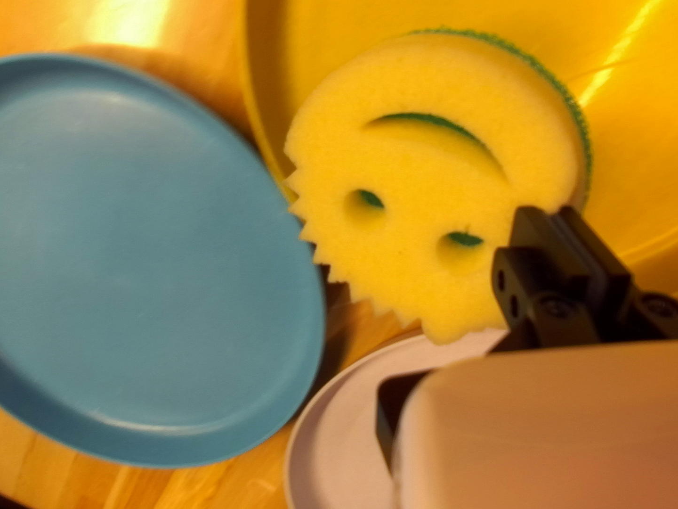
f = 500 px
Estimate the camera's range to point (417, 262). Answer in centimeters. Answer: Point (417, 262) sits about 17.2 cm away.
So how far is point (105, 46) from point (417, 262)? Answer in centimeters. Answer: Looks like 18.6 cm.
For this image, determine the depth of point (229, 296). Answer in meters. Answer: Around 0.288 m.
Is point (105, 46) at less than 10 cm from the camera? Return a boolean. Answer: false
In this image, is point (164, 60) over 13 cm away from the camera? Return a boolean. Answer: true
